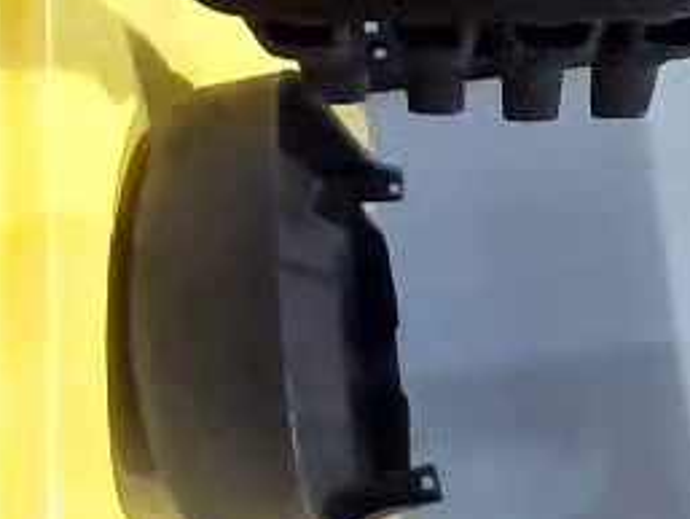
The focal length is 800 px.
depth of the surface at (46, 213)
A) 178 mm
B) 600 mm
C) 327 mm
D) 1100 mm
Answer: A
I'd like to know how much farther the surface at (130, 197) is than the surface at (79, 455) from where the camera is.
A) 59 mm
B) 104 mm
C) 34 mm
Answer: C
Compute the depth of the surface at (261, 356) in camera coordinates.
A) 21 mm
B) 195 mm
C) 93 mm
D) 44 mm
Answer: B
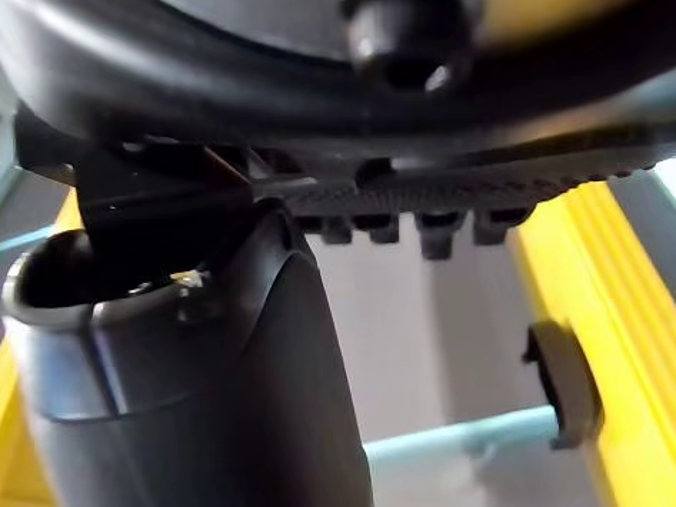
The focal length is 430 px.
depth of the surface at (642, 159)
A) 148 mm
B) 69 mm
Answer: B
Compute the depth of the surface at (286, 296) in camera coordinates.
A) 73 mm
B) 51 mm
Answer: A
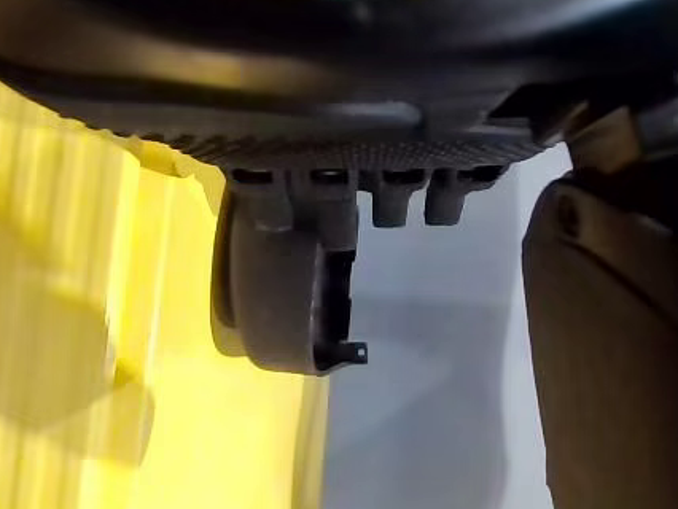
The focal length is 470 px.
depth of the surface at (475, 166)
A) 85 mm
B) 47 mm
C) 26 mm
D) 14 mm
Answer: A
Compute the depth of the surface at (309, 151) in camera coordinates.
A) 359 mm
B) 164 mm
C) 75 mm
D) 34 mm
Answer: C
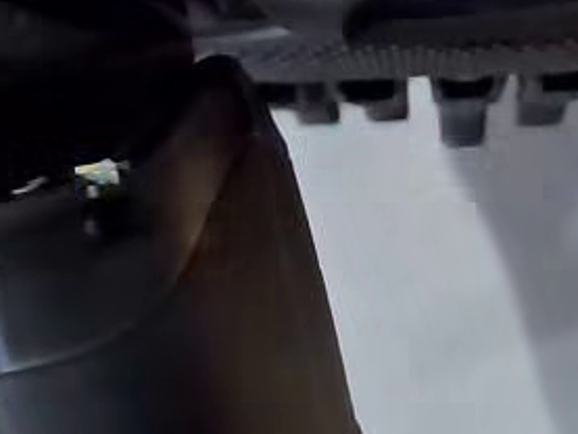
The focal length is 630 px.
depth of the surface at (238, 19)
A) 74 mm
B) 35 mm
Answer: A
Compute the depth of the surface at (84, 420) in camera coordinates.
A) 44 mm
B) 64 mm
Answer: B
